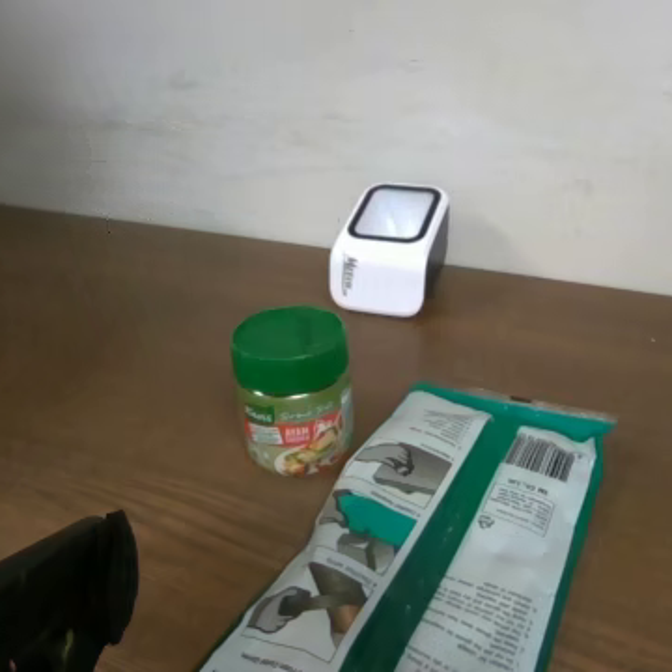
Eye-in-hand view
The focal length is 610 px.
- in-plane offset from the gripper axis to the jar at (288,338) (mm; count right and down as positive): -74, 72
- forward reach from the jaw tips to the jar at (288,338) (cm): 24
